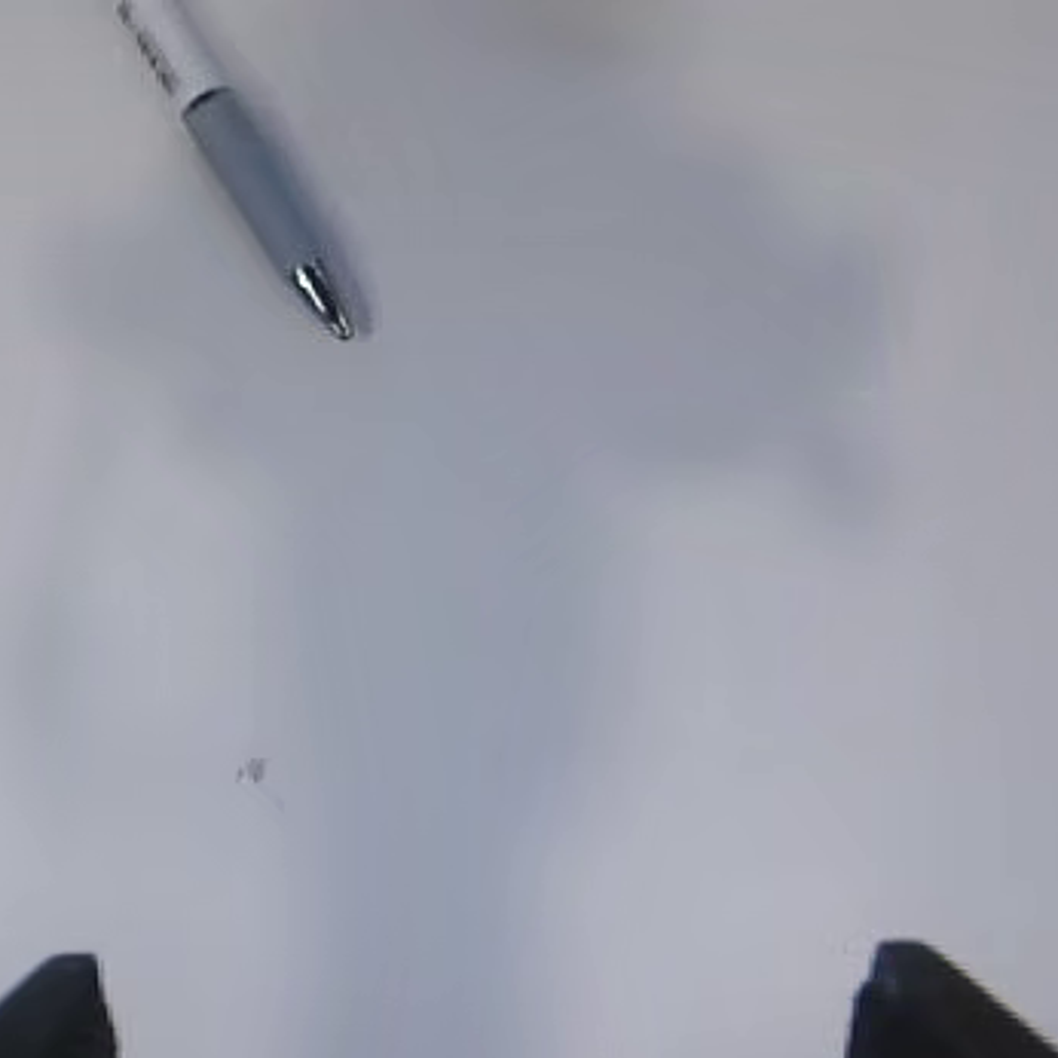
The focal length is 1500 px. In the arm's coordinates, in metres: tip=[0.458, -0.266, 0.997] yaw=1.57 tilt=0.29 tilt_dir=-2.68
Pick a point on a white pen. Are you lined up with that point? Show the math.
White pen: pixel (246, 166)
Going straight down, the gripper lands at: (577, 635)
Offset right in the image ≈ -0.069 m
Offset up in the image ≈ 0.097 m
Image right, in the arm's axes = (cos(yaw), sin(yaw)) = (cos(1.57), sin(1.57)) = (0.001, 1.000)
Image up, in the arm's axes = (-sin(yaw), cos(yaw)) = (-1.000, 0.001)
Move = offset right × image right + offset up × image up = -0.069 × (0.001, 1.000) + 0.097 × (-1.000, 0.001) = (-0.097, -0.069) m
New position = tip + move = (0.458, -0.266) + (-0.097, -0.069) = (0.361, -0.335) m
Length of the move = √((-0.097)² + (-0.069)²) = 0.119 m
Lined up (within 0.02 m)? 0.119 ≥ 0.02, so no
